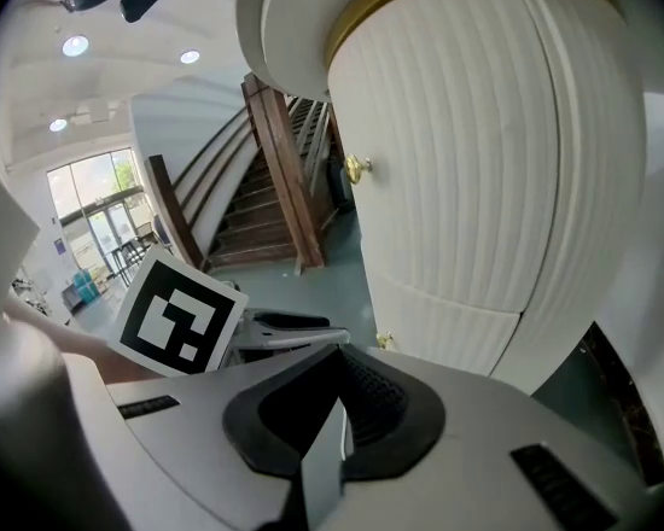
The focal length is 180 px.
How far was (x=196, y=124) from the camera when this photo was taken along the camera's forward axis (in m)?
1.58

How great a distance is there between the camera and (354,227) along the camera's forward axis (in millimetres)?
1760

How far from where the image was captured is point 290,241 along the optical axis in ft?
4.70

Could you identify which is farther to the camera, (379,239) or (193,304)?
(379,239)

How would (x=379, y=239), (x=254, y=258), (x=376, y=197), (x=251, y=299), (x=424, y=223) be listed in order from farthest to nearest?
(x=254, y=258) → (x=251, y=299) → (x=379, y=239) → (x=376, y=197) → (x=424, y=223)

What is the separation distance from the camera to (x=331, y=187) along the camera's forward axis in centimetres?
212.8

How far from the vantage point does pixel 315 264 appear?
1.23 meters

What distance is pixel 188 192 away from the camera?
5.205 feet

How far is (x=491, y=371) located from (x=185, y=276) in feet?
0.91

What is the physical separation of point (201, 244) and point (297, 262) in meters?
1.23

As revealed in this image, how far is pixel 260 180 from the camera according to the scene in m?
2.06

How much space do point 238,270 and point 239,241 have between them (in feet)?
1.22

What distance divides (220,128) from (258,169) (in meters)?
0.84

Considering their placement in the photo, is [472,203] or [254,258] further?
[254,258]

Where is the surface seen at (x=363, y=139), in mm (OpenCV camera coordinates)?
(25, -104, 128)

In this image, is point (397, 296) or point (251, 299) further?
point (251, 299)

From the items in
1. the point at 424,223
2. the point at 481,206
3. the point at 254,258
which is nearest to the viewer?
the point at 481,206

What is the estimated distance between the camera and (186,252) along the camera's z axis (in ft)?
5.01

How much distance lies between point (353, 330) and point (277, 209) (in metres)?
1.43

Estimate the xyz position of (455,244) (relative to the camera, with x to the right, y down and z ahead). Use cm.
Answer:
(8.4, -1.3, 10.7)

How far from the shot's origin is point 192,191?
162.4 cm

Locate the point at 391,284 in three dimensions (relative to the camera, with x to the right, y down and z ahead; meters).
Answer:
(0.062, 0.020, 0.183)

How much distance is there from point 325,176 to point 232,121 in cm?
184.5
